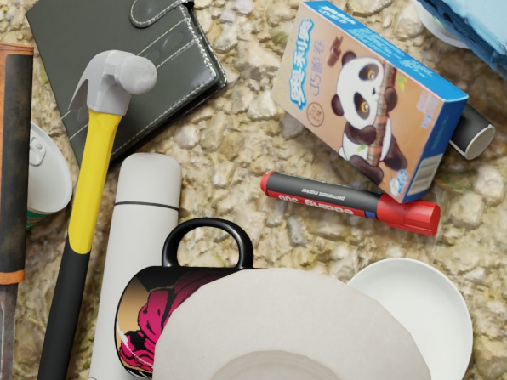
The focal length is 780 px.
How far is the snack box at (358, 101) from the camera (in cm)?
57.8
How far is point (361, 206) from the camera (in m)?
0.579
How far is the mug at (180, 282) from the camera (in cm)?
57.4
